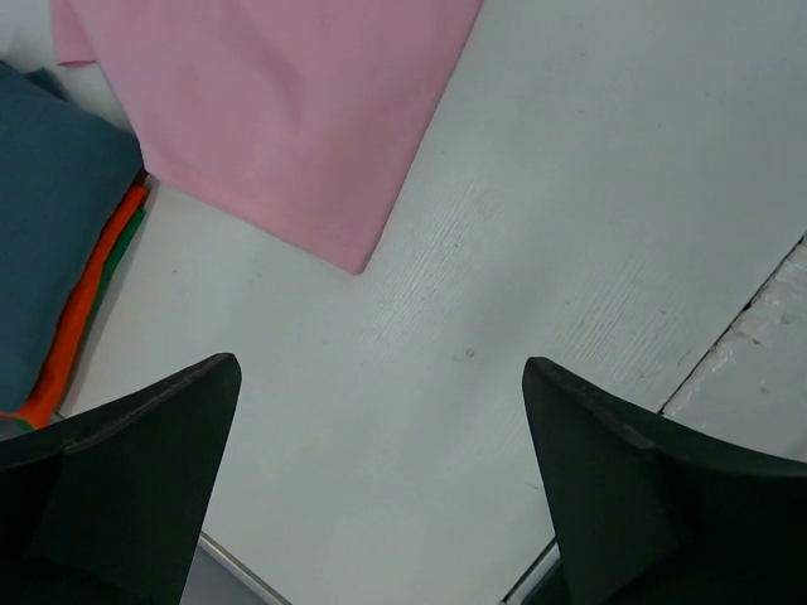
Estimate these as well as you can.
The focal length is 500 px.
Query: Is the gap between the fingertips and the pink cloth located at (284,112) smaller than 41cm? (yes/no)
Result: Yes
